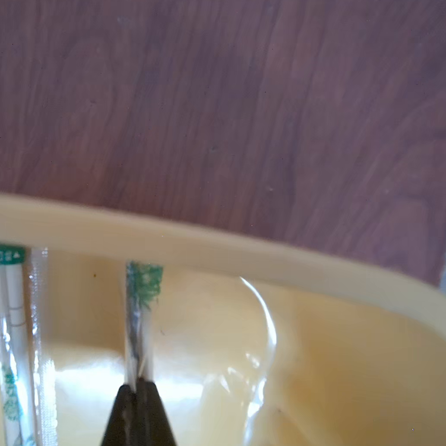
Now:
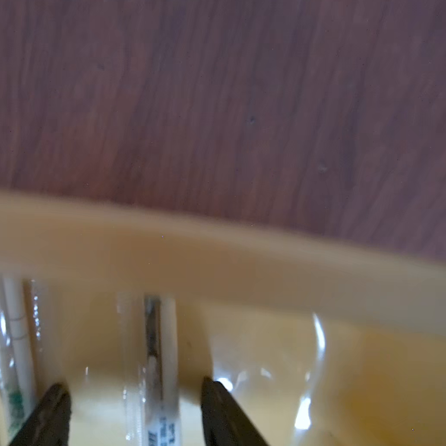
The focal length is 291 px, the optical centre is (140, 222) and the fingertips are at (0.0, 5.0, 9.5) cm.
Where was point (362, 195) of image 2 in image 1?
[302, 211]
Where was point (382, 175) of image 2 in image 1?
[316, 195]
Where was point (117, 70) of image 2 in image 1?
[106, 105]
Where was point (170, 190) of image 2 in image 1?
[148, 202]
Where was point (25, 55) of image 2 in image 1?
[31, 90]
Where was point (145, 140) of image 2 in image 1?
[128, 162]
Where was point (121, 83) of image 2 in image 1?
[109, 116]
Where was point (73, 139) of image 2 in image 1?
[68, 158]
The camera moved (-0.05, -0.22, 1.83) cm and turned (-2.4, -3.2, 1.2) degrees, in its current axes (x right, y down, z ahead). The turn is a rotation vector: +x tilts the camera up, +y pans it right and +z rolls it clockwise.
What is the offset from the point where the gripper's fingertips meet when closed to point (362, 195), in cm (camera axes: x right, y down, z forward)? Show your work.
In image 1: (302, 211)
Lens distortion: small
Without the rotation = (302, 211) rotated by (2.4, 3.2, -1.2) degrees = (324, 194)
Disparity in x = 324 - 362 = -38 px
Pixels from centre = 324 - 140 = 184 px
Depth = (focal length × move right - pixels from centre × move ahead) / disparity = (291 × (-0.05) - 184 × 1.83) / (-38) = (-14.55 - 336.72) / (-38) = -351.27 / (-38) = 9.2 cm
Right of the camera = (x - centre x) × depth / focal length = (362 - 140) × 9.2 / 291 = 7.0 cm
Down from the camera = (y - centre y) × depth / focal length = (195 - 222) × 9.2 / 291 = -0.9 cm
Offset = (right, down, depth) - fingertips = (7.0, -0.9, 9.2) - (0.0, 5.0, 9.5) = (7.0, -5.9, -0.3) cm
Is that point where the fingertips would close? no
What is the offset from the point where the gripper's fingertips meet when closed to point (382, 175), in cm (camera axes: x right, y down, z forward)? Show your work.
In image 1: (316, 195)
Lens distortion: small
Without the rotation = (316, 195) rotated by (2.4, 3.2, -1.2) degrees = (339, 177)
Disparity in x = 339 - 382 = -43 px
Pixels from centre = 339 - 140 = 199 px
Depth = (focal length × move right - pixels from centre × move ahead) / disparity = (291 × (-0.05) - 199 × 1.83) / (-43) = (-14.55 - 364.17) / (-43) = -378.72 / (-43) = 8.8 cm
Right of the camera = (x - centre x) × depth / focal length = (382 - 140) × 8.8 / 291 = 7.3 cm
Down from the camera = (y - centre y) × depth / focal length = (175 - 222) × 8.8 / 291 = -1.4 cm
Offset = (right, down, depth) - fingertips = (7.3, -1.4, 8.8) - (0.0, 5.0, 9.5) = (7.3, -6.4, -0.7) cm
Is that point where the fingertips would close? no
